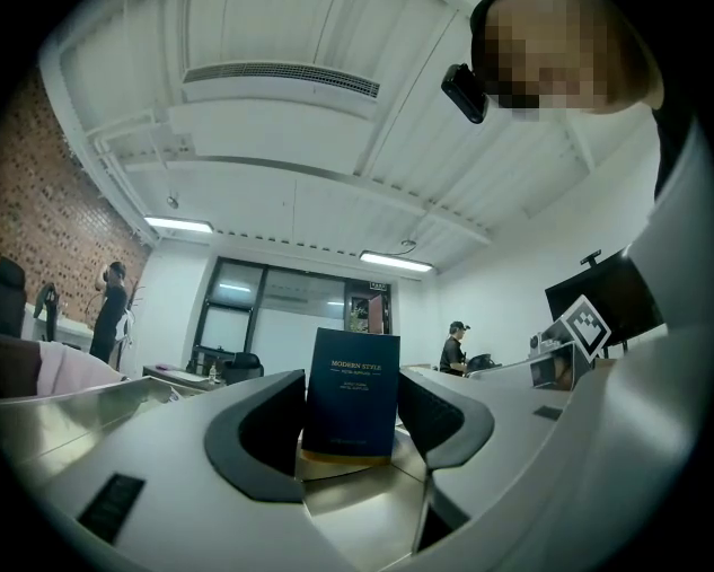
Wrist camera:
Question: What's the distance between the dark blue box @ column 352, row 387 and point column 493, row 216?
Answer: Around 325.8 cm

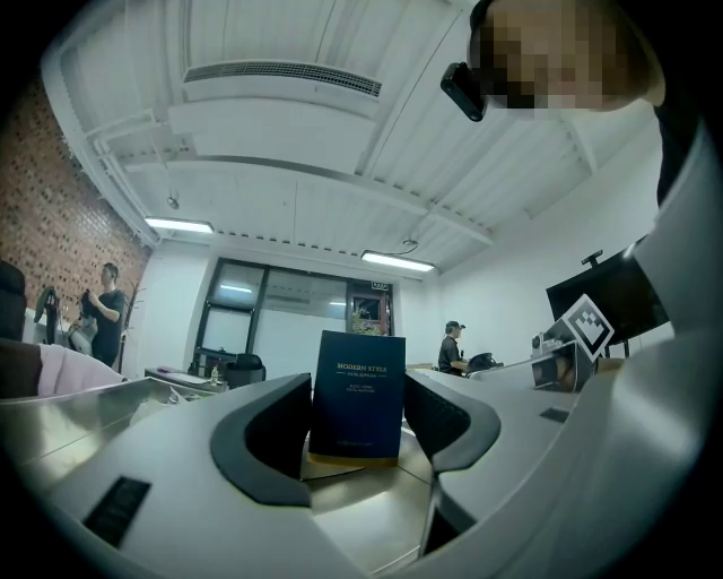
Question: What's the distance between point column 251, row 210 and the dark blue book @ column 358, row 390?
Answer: Around 290.9 cm

